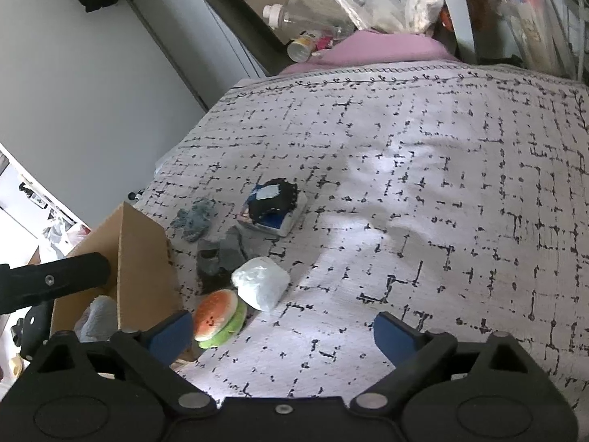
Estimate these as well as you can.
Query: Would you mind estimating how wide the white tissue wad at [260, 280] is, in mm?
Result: ~45 mm.
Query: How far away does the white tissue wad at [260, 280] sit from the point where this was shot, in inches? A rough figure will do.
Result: ~10 in.
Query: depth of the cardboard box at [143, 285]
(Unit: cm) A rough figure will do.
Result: ~28 cm.
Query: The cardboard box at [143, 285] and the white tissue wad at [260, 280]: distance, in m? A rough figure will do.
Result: ~0.12 m.
